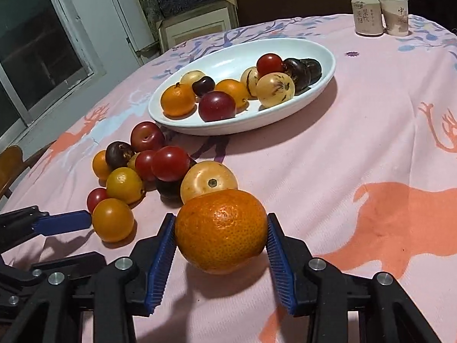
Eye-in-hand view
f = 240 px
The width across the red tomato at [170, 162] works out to 31 millimeters.
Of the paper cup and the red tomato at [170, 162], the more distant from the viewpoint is the paper cup.
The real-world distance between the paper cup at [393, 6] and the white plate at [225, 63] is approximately 378 millimeters.
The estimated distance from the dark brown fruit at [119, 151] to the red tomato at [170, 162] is 96 millimeters.
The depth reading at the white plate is 391 millimeters.
